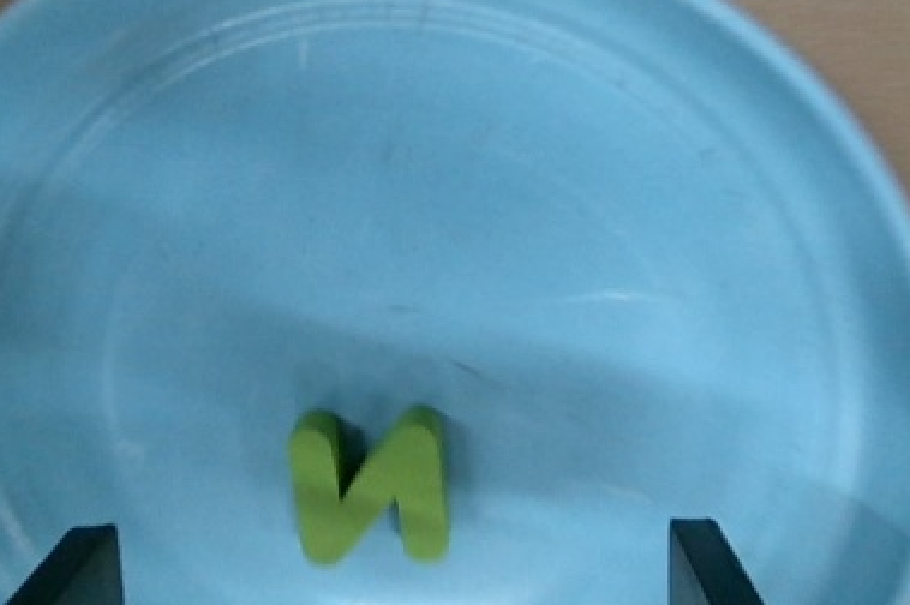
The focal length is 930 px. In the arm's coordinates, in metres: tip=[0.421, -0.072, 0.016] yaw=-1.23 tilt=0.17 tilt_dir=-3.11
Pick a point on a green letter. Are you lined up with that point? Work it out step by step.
Green letter: at (399, 474)
Going straight down, the gripper lands at: (403, 497)
Gap right in the picture ≈ 0.000 m
Gap up in the picture ≈ 0.005 m
Picture right, in the arm's axes = (cos(yaw), sin(yaw)) = (cos(-1.23), sin(-1.23)) = (0.334, -0.942)
Picture up, in the arm's axes = (-sin(yaw), cos(yaw)) = (0.942, 0.334)
Move = gap right × picture right + gap up × picture up = 0.000 × (0.334, -0.942) + 0.005 × (0.942, 0.334) = (0.005, 0.002) m
Goal = tip + move = (0.421, -0.072) + (0.005, 0.002) = (0.426, -0.070) m
Distance to move = √(0.005² + 0.002²) = 0.005 m
Lined up (within 0.02 m)? 0.005 < 0.02, so yes
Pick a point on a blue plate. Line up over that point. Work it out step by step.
Blue plate: at (363, 157)
Going straight down, the gripper lands at: (403, 497)
Gap right in the picture ≈ -0.007 m
Gap up in the picture ≈ 0.065 m
Picture right, in the arm's axes = (cos(yaw), sin(yaw)) = (cos(-1.23), sin(-1.23)) = (0.334, -0.942)
Picture up, in the arm's axes = (-sin(yaw), cos(yaw)) = (0.942, 0.334)
Move = gap right × picture right + gap up × picture up = -0.007 × (0.334, -0.942) + 0.065 × (0.942, 0.334) = (0.059, 0.028) m
Goal = tip + move = (0.421, -0.072) + (0.059, 0.028) = (0.480, -0.044) m
Distance to move = √(0.059² + 0.028²) = 0.065 m
Lined up already (within 0.02 m)? 0.065 ≥ 0.02, so no
